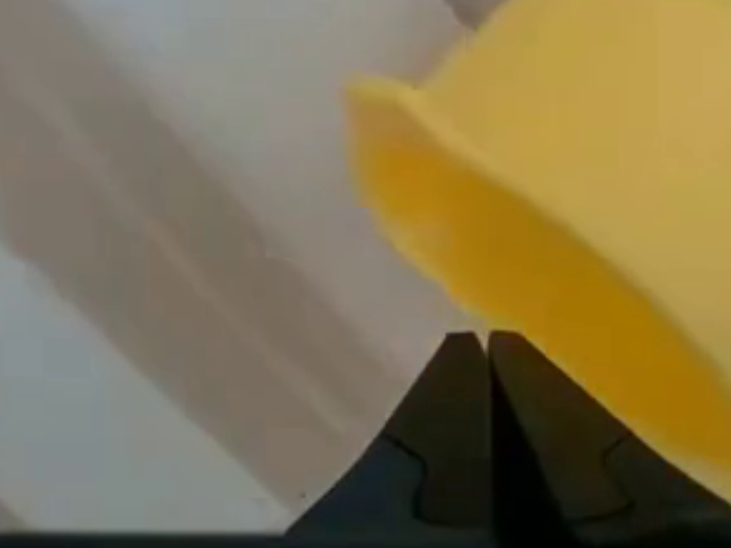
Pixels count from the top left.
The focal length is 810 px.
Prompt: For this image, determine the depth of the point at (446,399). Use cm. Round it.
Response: From where the picture was taken, the point at (446,399) is about 8 centimeters away.

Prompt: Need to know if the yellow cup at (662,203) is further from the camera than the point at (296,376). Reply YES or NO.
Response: NO

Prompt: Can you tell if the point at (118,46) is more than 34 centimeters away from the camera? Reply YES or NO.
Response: NO

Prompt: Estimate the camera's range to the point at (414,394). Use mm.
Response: The distance from the camera to the point at (414,394) is 86 millimeters.

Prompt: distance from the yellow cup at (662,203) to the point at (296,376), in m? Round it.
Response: The distance from the yellow cup at (662,203) to the point at (296,376) is 0.09 meters.

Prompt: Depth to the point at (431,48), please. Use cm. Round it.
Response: The camera sees the point at (431,48) at a depth of 15 centimeters.

